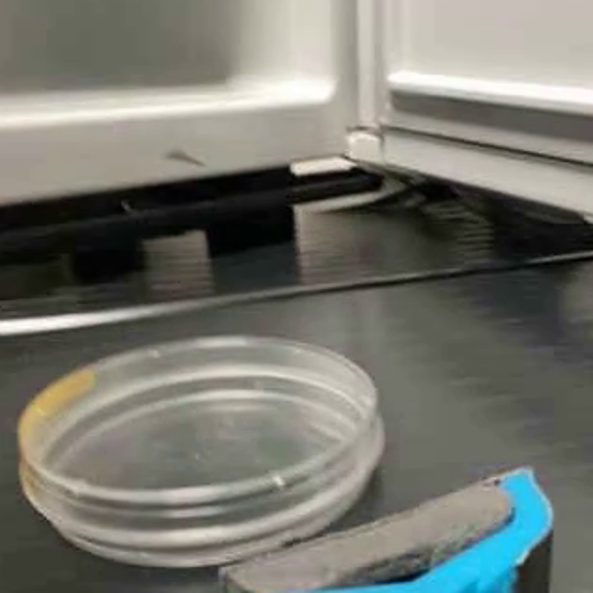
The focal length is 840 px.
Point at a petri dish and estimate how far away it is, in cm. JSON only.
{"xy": [211, 450], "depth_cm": 24.3}
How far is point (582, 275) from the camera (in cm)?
39.9
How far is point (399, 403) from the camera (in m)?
0.275
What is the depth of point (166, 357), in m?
0.265
